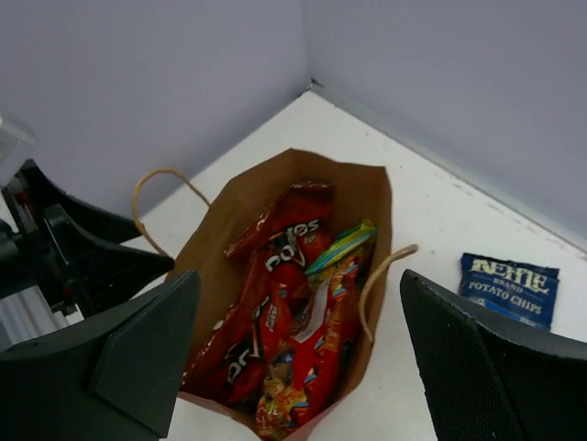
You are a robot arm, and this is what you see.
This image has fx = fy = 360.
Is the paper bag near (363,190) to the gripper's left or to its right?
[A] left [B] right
B
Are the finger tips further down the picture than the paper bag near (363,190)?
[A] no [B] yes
B
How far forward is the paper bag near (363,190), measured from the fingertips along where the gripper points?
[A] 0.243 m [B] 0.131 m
A
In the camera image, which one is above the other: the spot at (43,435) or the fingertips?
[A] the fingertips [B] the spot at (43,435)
A
